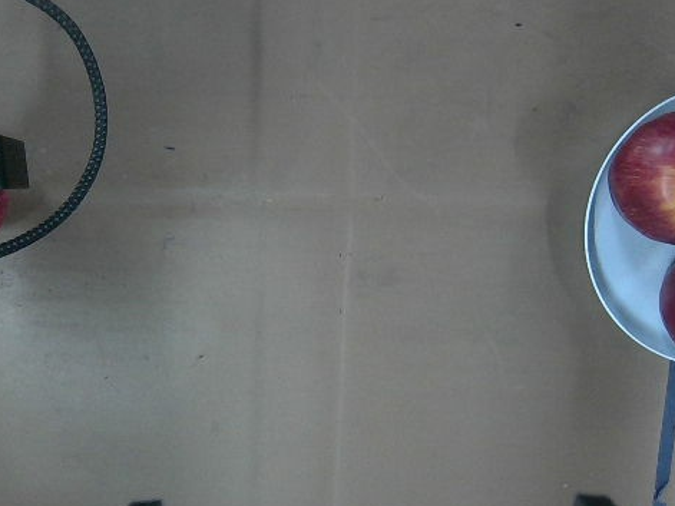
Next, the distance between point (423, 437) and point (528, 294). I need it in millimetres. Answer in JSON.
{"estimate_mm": 122}
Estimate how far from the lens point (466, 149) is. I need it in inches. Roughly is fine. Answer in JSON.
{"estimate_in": 17}
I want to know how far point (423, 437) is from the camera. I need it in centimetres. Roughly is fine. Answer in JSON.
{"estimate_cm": 46}
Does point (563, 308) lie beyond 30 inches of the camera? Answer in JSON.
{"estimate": false}
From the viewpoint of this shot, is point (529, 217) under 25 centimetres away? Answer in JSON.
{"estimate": false}
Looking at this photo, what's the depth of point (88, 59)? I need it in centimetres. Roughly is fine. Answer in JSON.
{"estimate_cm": 42}
